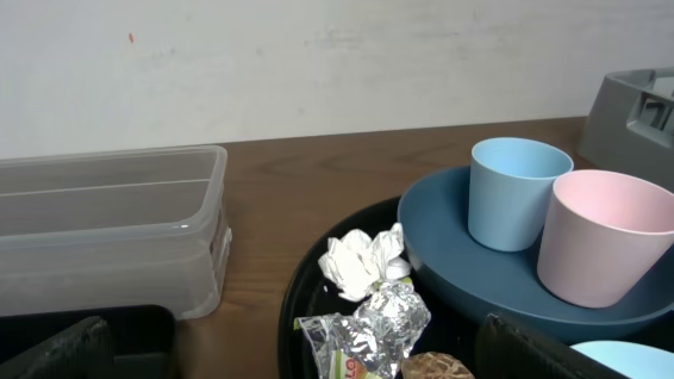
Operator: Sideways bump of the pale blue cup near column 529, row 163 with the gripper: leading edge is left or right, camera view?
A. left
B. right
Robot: B
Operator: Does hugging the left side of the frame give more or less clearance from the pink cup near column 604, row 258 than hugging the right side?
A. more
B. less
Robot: A
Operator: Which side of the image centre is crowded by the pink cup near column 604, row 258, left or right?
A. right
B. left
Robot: A
